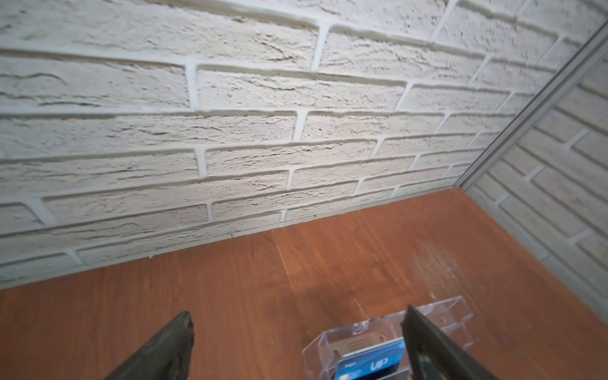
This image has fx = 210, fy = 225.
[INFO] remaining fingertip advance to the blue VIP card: 6.5 centimetres
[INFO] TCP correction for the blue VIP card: 8.0 centimetres to the right, 15.8 centimetres down
